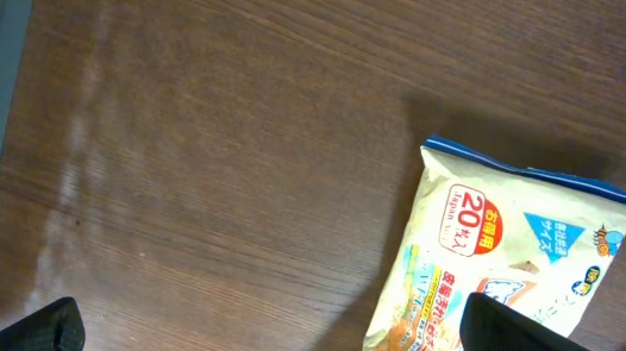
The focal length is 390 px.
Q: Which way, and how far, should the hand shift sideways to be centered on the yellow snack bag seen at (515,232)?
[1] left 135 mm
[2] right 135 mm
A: 2
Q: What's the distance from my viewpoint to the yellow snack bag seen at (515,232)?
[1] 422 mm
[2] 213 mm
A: 2
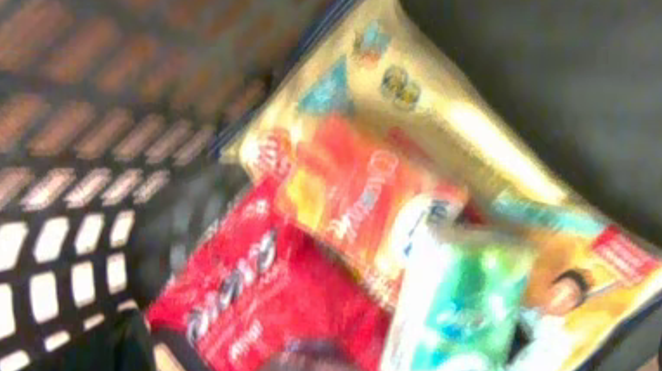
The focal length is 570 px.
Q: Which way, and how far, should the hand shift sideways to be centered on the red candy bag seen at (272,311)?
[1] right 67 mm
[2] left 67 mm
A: 2
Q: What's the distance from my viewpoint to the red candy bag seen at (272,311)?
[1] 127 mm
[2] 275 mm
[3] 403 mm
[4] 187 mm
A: 2
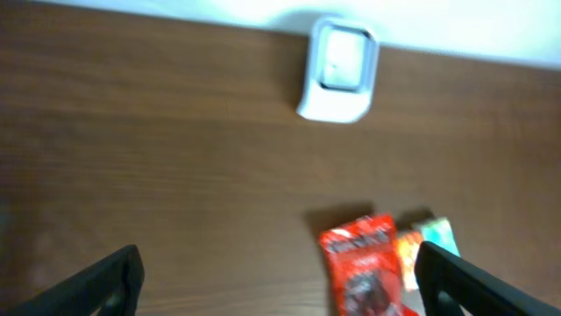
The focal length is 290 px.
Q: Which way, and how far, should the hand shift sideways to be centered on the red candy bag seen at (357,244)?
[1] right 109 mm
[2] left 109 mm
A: 1
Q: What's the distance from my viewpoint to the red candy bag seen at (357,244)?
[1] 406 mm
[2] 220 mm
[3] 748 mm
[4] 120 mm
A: 1
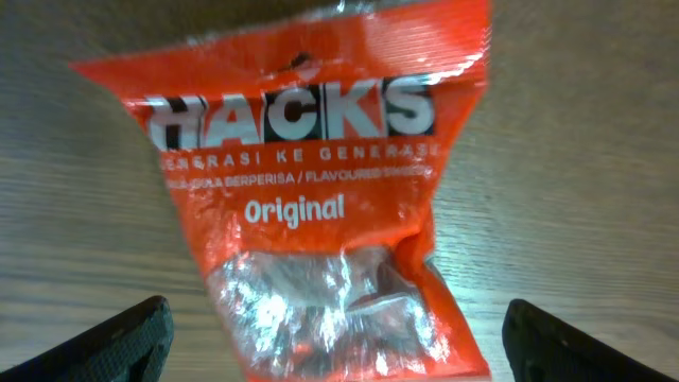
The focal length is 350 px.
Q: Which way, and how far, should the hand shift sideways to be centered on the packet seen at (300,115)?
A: Left 12 mm
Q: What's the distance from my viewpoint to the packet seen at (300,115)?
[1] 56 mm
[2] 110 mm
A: 2
